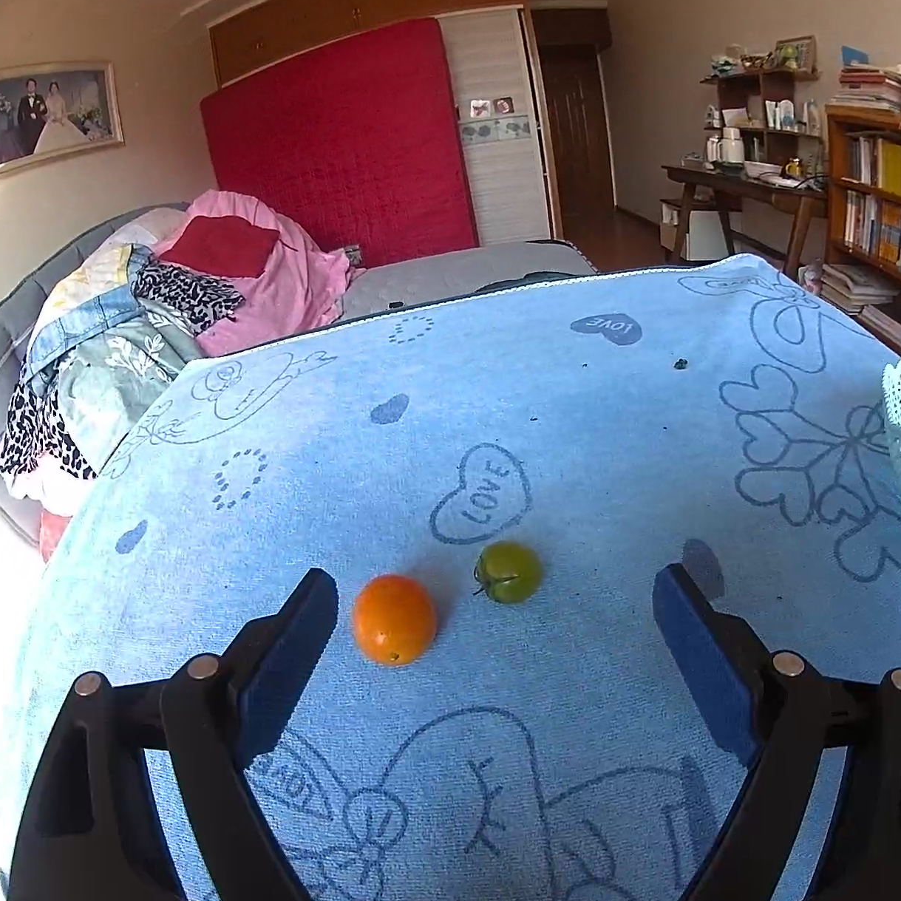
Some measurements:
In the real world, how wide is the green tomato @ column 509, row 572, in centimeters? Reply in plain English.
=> To grasp the green tomato @ column 509, row 572, the gripper must open about 2.9 cm.
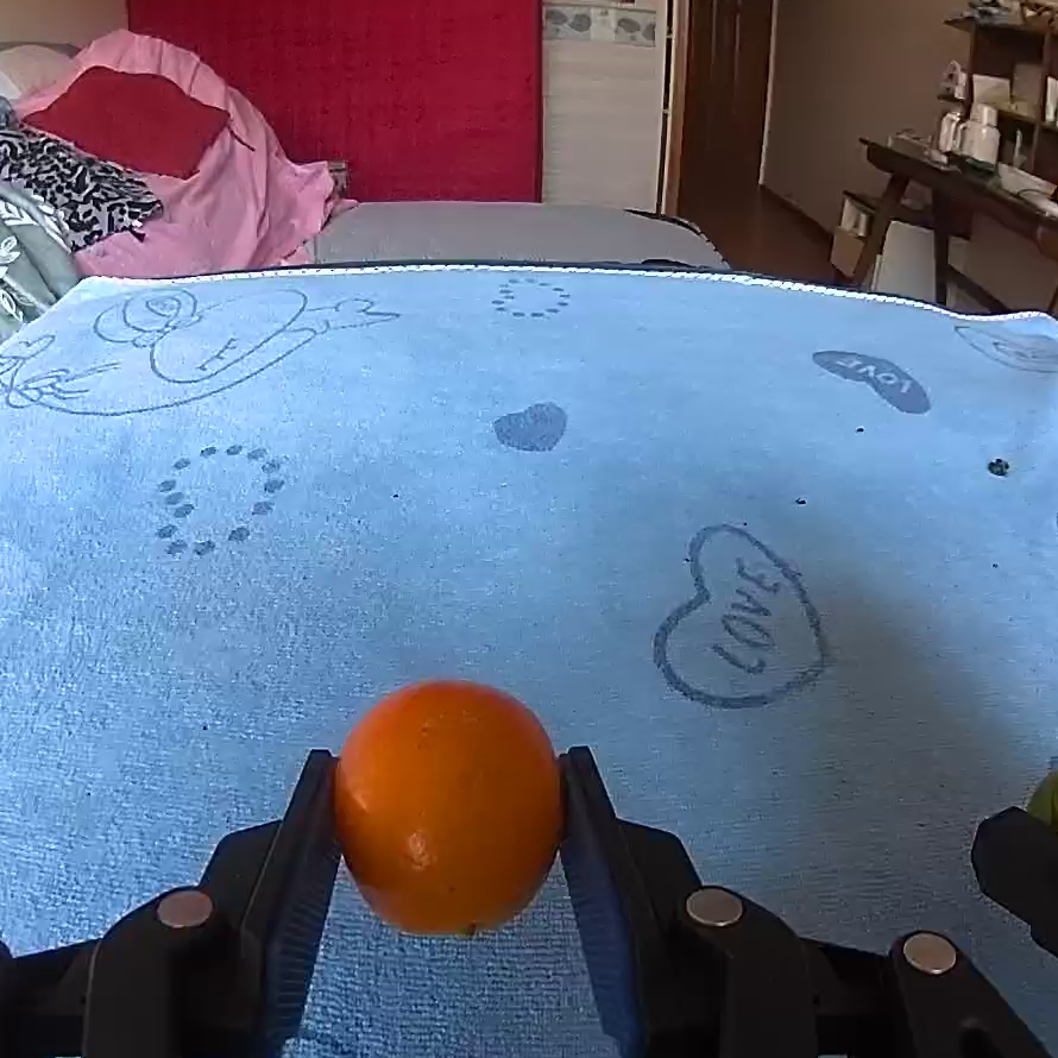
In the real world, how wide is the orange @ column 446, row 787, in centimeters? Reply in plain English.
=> To grasp the orange @ column 446, row 787, the gripper must open about 3.4 cm.
